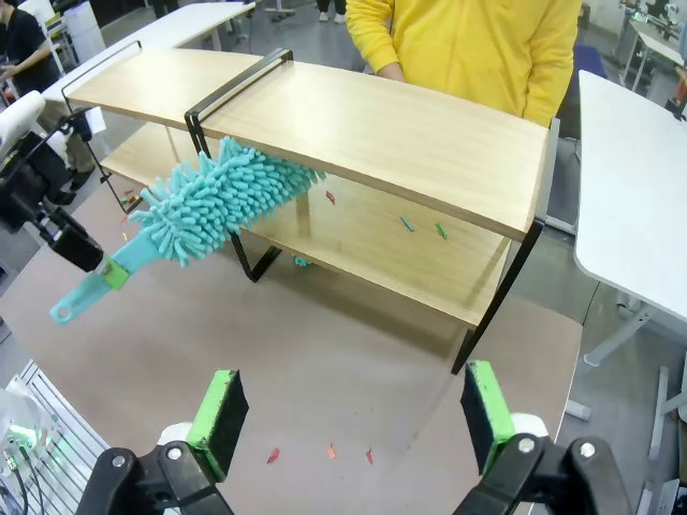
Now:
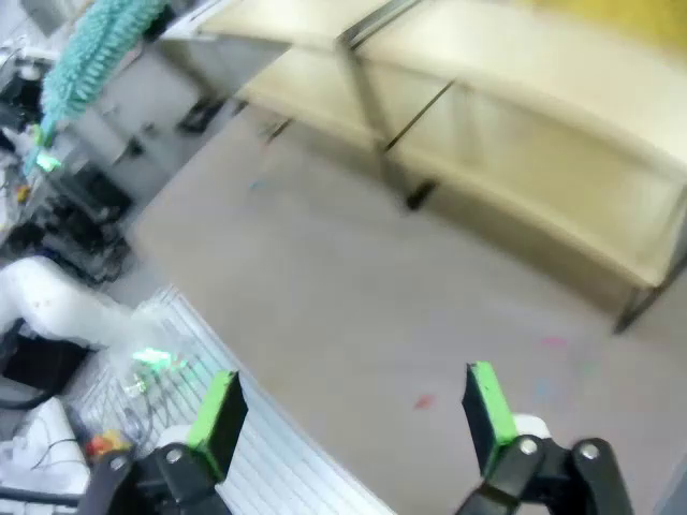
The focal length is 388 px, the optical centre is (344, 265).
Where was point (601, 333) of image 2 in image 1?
[441, 375]
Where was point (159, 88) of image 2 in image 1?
hidden
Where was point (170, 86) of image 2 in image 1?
hidden
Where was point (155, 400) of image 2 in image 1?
[26, 478]
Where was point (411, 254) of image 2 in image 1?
[252, 321]
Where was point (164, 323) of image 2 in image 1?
[27, 400]
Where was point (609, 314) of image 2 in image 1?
[444, 358]
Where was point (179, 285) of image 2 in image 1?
[41, 360]
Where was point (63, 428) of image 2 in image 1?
out of view
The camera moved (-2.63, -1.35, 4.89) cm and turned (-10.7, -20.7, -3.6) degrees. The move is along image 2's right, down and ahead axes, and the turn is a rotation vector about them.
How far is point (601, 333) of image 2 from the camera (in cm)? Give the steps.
Match in image 1: (441, 375)
Lens distortion: too large to triangulate
Estimated depth ≈ 47.4 cm
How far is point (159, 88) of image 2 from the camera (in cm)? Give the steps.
Match in image 1: hidden, so can't triangulate
Estimated depth ≈ 284.0 cm
